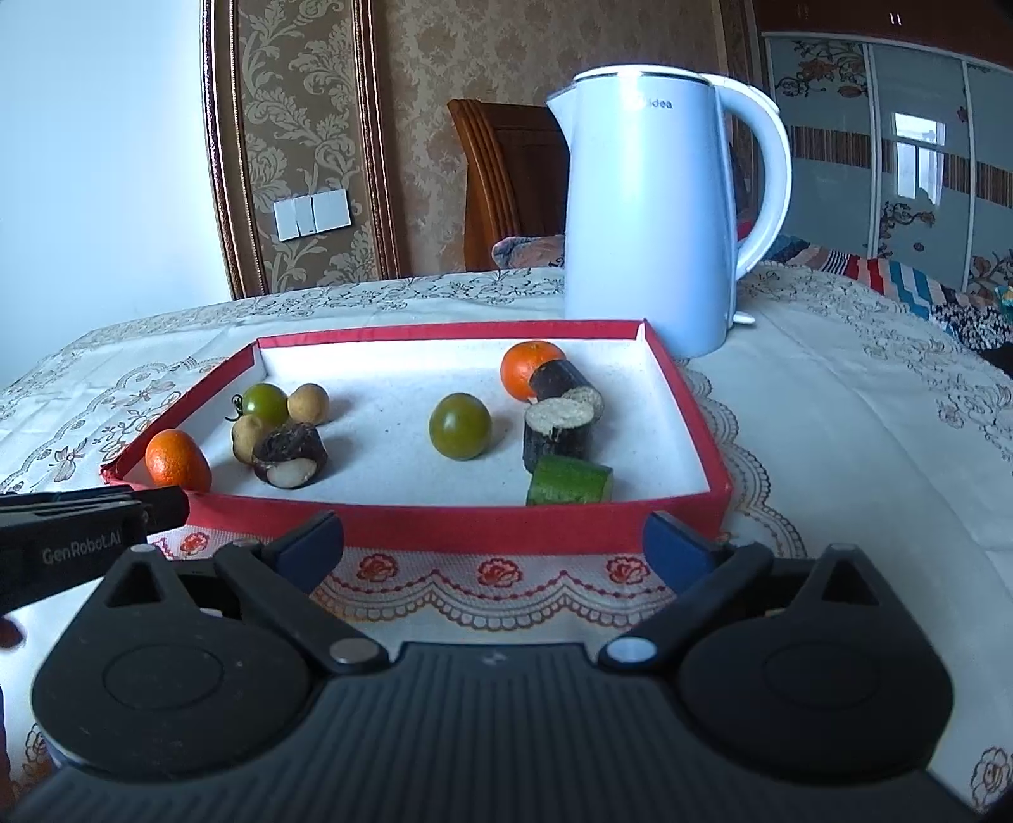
Input: Which of the two, the green round fruit at (x=459, y=421) or the kettle at (x=656, y=249), is longer in real life?
Output: The kettle.
Input: Looking at the picture, is the kettle at (x=656, y=249) down or up from the green round fruit at (x=459, y=421)? Just say which.
Output: Up.
Input: Tell me whether the green round fruit at (x=459, y=421) is left or right of the kettle at (x=656, y=249) in the image.
Output: Left.
Input: If the kettle at (x=656, y=249) were slid to the small tan round fruit at (x=308, y=404), which way would it move in the image, down or up?
Output: Down.
Input: Measured against the small tan round fruit at (x=308, y=404), does the kettle at (x=656, y=249) sit left or right in the frame?
Output: Right.
